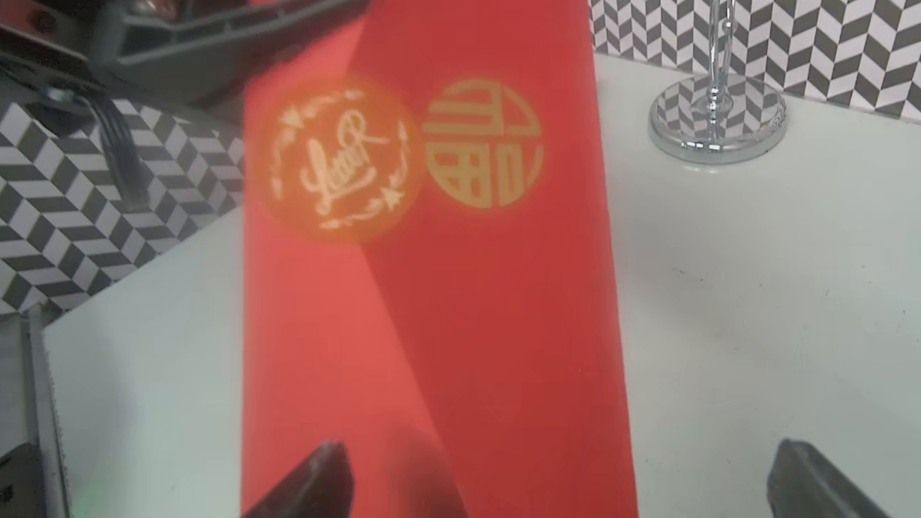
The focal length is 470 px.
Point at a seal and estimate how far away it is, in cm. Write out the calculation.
Pixel: (338, 157)
Opposite edges: (314, 239), (371, 82)
Size in pixels = √((371 - 314)² + (239 - 82)²) = 167 px
True size ≈ 3.9 cm
Depth = focal length · true size / size in pixels = 470 · 3.9 / 167 = 11.0 cm
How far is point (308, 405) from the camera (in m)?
0.12
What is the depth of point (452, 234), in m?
0.11
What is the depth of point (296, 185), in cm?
11.7
